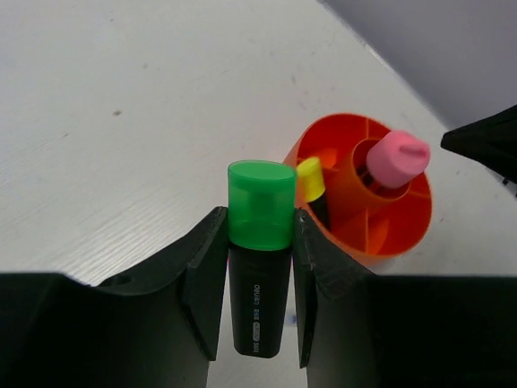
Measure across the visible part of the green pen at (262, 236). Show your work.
Physical span ≈ 8.5 cm
Opposite edges: (262, 161), (262, 357)
Span in the image = 357 - 161 = 196 px
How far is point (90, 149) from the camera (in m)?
0.356
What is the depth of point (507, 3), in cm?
46.4
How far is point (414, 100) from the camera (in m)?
0.554
